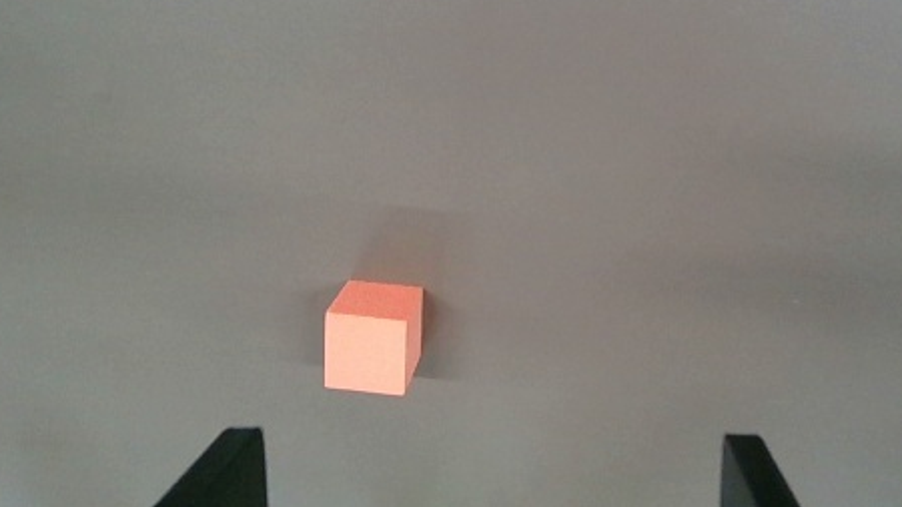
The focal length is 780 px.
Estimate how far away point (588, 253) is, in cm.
60.4
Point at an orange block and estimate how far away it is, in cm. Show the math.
Location: (373, 337)
Opposite edges: (367, 391), (378, 282)
Size in the image = sqrt((378 - 367)^2 + (391 - 282)^2) = 110 px
Real size ≈ 8.3 cm
Distance from the camera = focal length * real size / size in the image = 780 * 8.3 / 110 = 58.9 cm
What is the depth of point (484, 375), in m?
0.64
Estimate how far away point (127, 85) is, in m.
0.58
